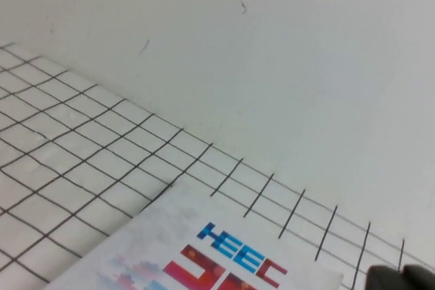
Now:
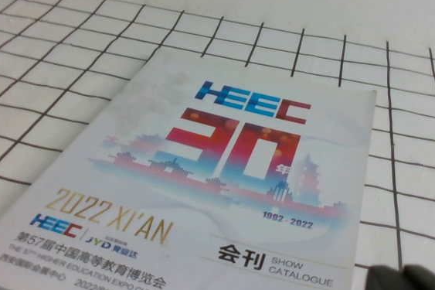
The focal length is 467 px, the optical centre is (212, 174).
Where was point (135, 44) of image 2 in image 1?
[164, 165]
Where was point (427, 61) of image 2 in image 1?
[397, 252]
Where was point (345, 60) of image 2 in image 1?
[329, 231]
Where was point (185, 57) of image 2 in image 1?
[200, 193]
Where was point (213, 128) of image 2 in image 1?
[203, 271]
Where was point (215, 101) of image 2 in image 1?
[212, 244]
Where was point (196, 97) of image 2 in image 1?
[198, 235]
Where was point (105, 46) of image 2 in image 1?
[139, 161]
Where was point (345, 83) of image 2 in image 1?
[322, 255]
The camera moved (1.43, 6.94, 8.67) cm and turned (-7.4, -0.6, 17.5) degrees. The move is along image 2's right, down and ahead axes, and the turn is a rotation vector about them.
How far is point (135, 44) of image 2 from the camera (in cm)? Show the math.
Match in image 1: (164, 165)
Lens distortion: small
With the camera's turn undone = (164, 165) rotated by (7.4, 0.6, -17.5) degrees = (159, 119)
Parallax in y = 119 - 44 = 75 px
Pixels from centre = 119 - 174 = -55 px
Depth = (focal length × move down - pixels from centre × move ahead) / parallax = (467 × 6.94 - (-55) × 8.67) / 75 = (3240.98 - (-476.85)) / 75 = 3717.83 / 75 = 49.6 cm
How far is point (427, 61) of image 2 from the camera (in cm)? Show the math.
Match in image 1: (397, 252)
Lens distortion: small
With the camera's turn undone = (397, 252) rotated by (7.4, 0.6, -17.5) degrees = (407, 132)
Parallax in y = 132 - 61 = 71 px
Pixels from centre = 132 - 174 = -42 px
Depth = (focal length × move down - pixels from centre × move ahead) / parallax = (467 × 6.94 - (-42) × 8.67) / 71 = (3240.98 - (-364.14)) / 71 = 3605.12 / 71 = 50.8 cm
